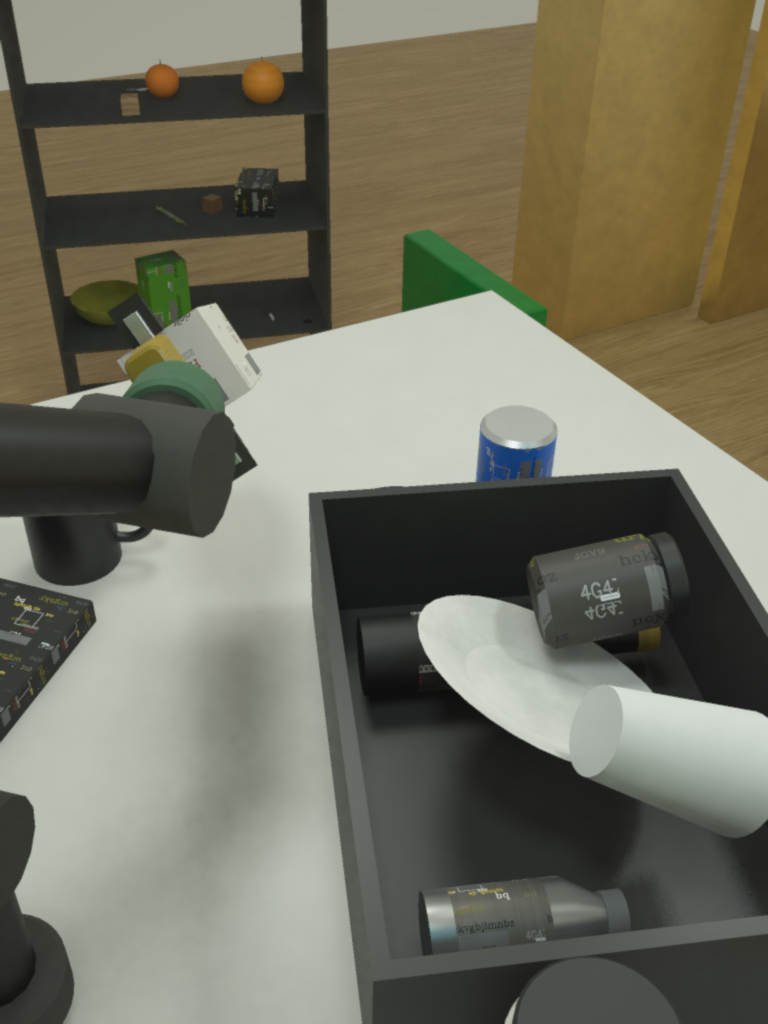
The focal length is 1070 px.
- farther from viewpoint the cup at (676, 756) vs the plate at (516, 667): The plate.
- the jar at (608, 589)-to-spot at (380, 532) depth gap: 0.12 m.
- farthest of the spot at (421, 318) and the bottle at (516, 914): The spot at (421, 318).
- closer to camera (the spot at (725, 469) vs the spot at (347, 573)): The spot at (347, 573).
